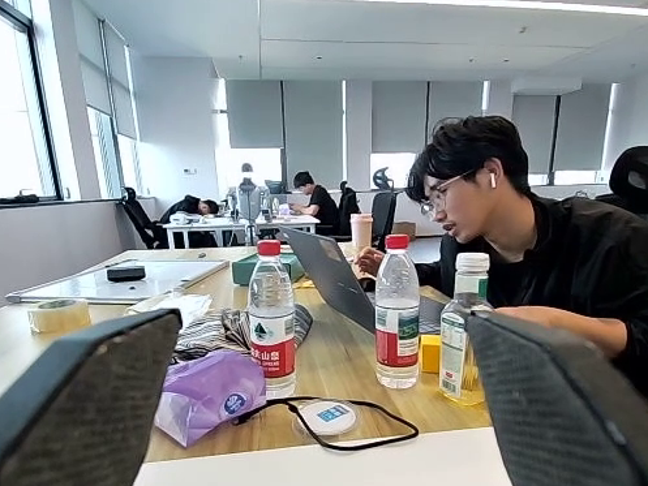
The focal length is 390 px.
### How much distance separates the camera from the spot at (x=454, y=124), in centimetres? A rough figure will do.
86 cm.

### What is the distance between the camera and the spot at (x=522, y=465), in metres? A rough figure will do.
0.07 m.

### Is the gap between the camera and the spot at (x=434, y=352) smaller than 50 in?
Yes.

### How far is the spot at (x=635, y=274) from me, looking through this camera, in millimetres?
731 mm.

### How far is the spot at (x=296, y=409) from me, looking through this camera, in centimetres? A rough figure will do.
47 cm.

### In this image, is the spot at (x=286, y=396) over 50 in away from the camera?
No.

